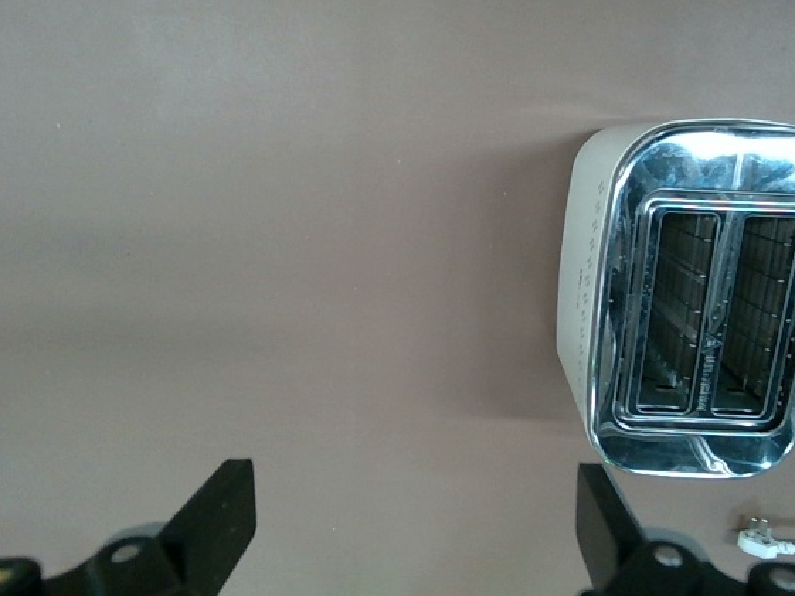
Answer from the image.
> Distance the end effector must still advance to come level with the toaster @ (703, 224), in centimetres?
20.4 centimetres
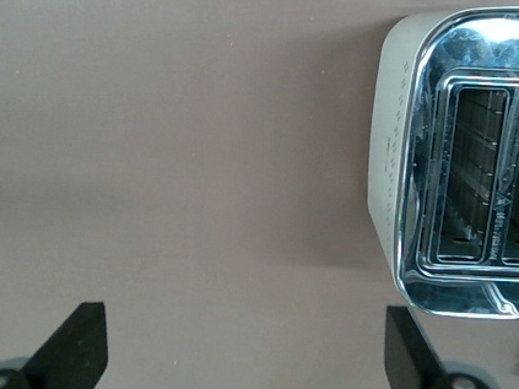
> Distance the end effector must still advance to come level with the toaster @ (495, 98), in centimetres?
20.4 centimetres
